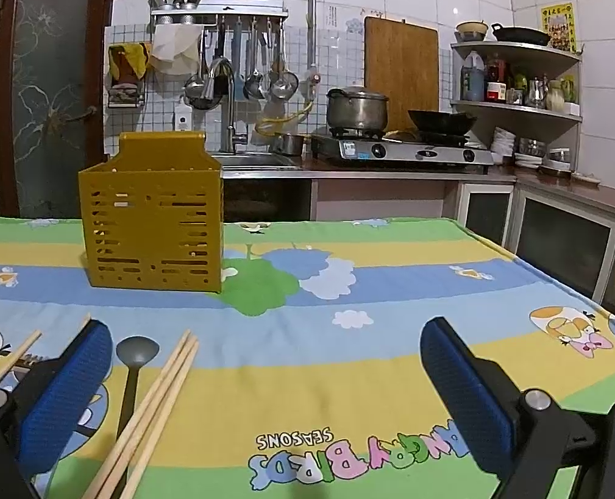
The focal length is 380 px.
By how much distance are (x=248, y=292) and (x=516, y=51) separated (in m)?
1.896

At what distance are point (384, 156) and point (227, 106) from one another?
71.4 cm

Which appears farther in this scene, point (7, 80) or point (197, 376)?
point (7, 80)

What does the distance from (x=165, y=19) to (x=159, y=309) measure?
1.436m

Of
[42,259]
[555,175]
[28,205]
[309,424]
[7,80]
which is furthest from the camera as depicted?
[555,175]

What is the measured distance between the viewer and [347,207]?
4.197 ft

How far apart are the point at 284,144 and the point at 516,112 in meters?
1.282

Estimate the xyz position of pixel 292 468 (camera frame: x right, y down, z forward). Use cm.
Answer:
(-0.5, 12.8, 19.2)

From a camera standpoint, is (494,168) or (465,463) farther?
(494,168)

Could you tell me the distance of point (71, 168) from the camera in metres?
1.465

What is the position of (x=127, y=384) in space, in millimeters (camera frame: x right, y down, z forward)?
(-127, 102, 239)

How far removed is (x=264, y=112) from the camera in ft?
5.103

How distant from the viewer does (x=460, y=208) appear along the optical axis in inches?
53.74

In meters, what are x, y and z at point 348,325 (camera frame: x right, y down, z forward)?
(0.040, 0.071, 0.348)

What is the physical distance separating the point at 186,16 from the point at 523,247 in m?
1.725

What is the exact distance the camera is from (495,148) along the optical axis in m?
1.810

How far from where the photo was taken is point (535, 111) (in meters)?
1.509

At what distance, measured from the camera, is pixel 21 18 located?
1.128 metres

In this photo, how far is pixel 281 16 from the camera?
4.525 ft

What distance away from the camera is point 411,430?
22.3 cm

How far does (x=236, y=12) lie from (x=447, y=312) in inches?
58.28

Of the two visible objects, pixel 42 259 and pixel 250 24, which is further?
pixel 250 24

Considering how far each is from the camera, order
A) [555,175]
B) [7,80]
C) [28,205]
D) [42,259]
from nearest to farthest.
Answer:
[42,259], [7,80], [28,205], [555,175]
